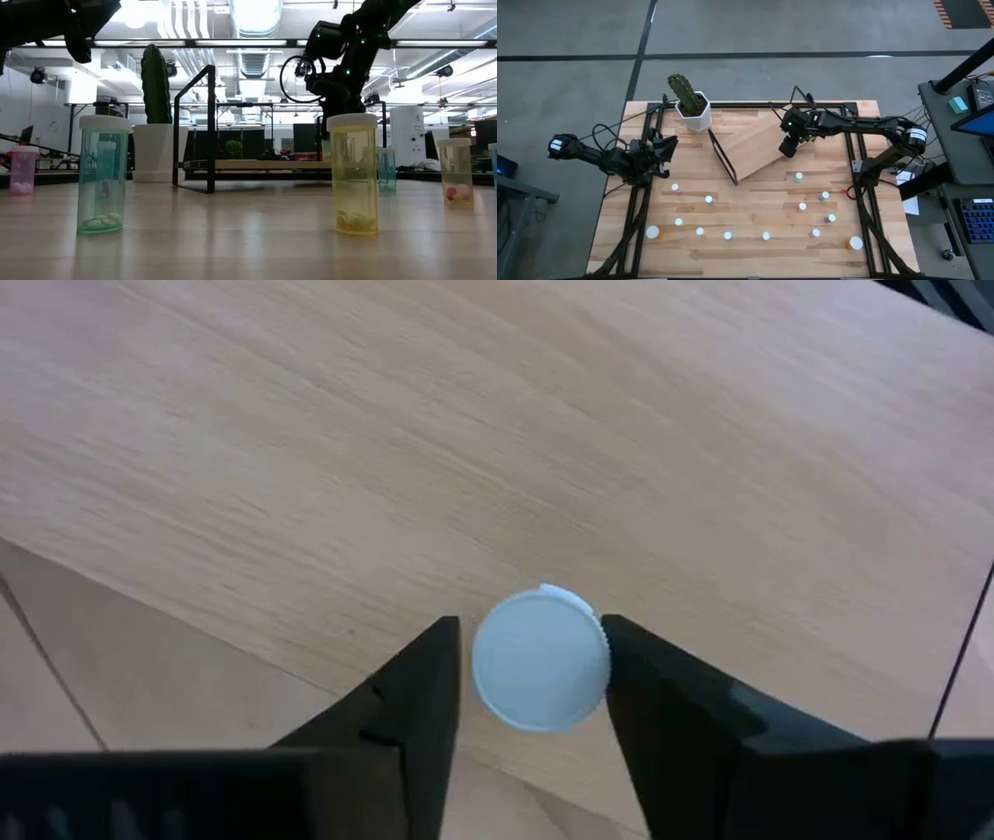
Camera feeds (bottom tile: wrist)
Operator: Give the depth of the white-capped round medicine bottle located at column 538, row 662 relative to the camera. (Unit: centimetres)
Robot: From where the picture was taken, the white-capped round medicine bottle located at column 538, row 662 is about 9.5cm away.
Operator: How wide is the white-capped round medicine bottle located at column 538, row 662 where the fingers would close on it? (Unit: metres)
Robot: Width-wise, the white-capped round medicine bottle located at column 538, row 662 comes in at 0.026m.
